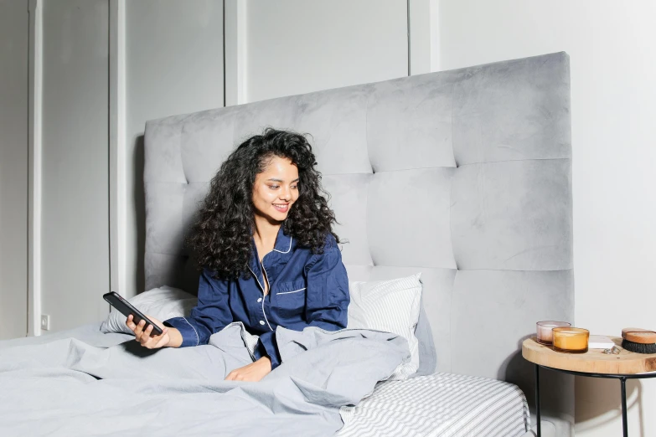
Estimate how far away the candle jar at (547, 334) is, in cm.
136.1
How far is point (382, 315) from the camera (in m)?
1.611
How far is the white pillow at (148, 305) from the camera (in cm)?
198.7
